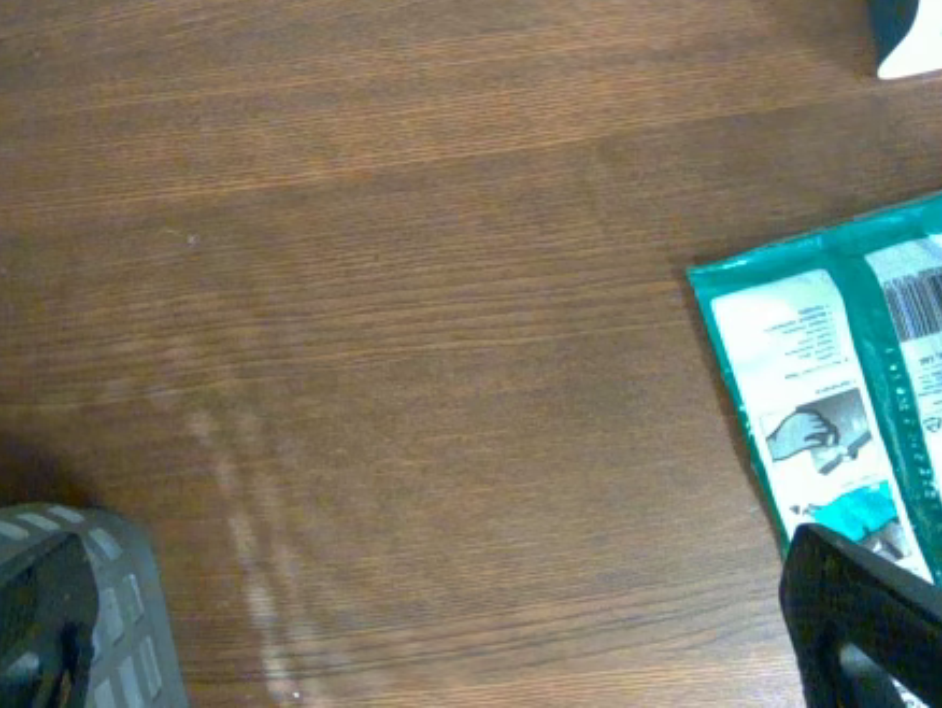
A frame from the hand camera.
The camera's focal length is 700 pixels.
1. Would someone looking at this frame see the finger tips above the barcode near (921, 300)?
no
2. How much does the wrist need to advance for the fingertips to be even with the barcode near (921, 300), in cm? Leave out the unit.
24.7
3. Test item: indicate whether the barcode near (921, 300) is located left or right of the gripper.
right
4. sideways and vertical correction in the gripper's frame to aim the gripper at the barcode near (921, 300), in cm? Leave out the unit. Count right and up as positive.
24.0, -7.1
